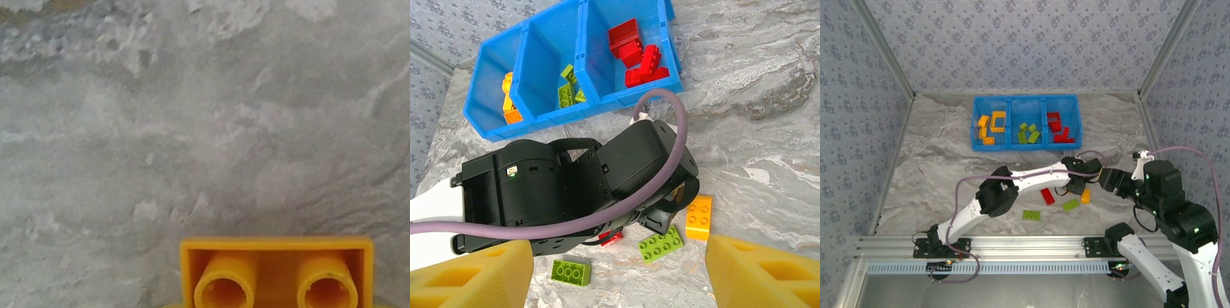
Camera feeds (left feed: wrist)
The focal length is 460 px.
<question>Camera-to-marble-look table at (242, 53) range?</question>
<answer>about 89 mm</answer>
<question>Estimate the distance from the camera to the surface at (94, 72).</question>
<answer>about 95 mm</answer>
<question>How far do you reckon the marble-look table at (242, 53) is from the surface at (306, 15)?</question>
<answer>about 14 mm</answer>
<question>i need the depth for the surface at (306, 15)</question>
<answer>about 86 mm</answer>
<question>Taking depth into account, what's the distance between the surface at (303, 143) and the surface at (154, 100)?</question>
<answer>about 30 mm</answer>
<question>Distance of the surface at (8, 76) from the lens?</question>
<answer>about 98 mm</answer>
